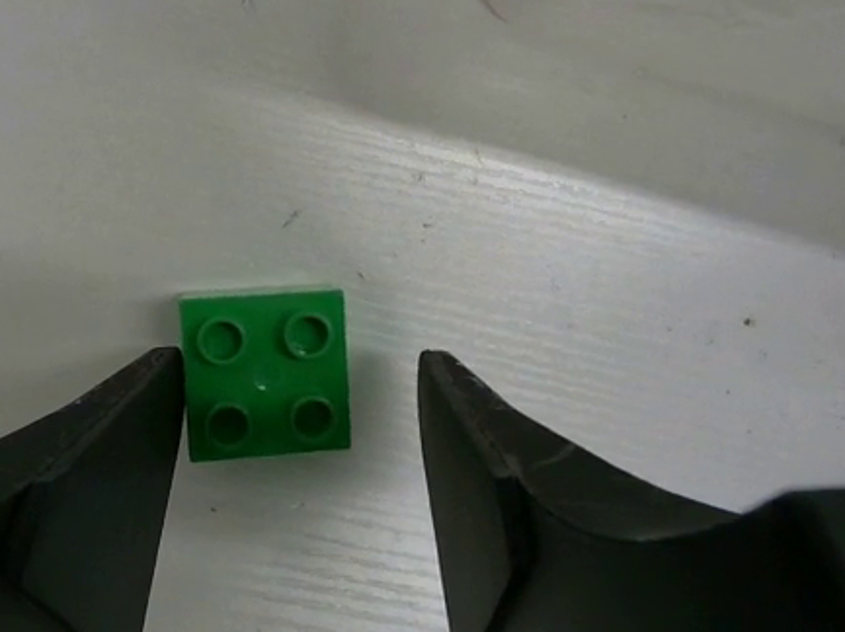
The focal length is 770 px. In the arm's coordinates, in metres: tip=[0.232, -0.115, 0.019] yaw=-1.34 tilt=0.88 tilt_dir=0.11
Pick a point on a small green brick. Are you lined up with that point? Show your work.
Small green brick: pixel (264, 352)
Going straight down, the gripper lands at: (310, 367)
Gap right in the picture ≈ -0.010 m
Gap up in the picture ≈ 0.003 m
Picture right, in the arm's axes = (cos(yaw), sin(yaw)) = (cos(-1.34), sin(-1.34)) = (0.229, -0.973)
Picture up, in the arm's axes = (-sin(yaw), cos(yaw)) = (0.973, 0.229)
Move = gap right × picture right + gap up × picture up = -0.010 × (0.229, -0.973) + 0.003 × (0.973, 0.229) = (0.001, 0.010) m
New position = tip + move = (0.232, -0.115) + (0.001, 0.010) = (0.233, -0.105) m
Distance to move = √(0.001² + 0.010²) = 0.010 m
Lined up (within 0.02 m)? 0.010 < 0.02, so yes
